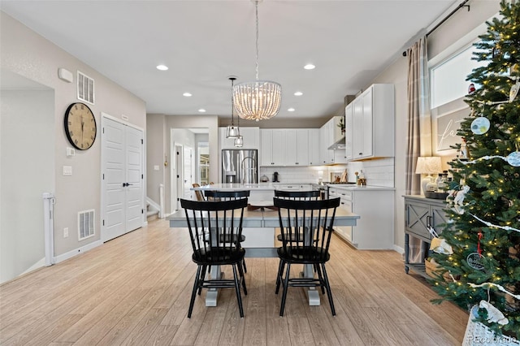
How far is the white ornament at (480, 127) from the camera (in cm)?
156.7
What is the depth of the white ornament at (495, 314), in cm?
148.4
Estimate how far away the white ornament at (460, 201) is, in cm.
172.7
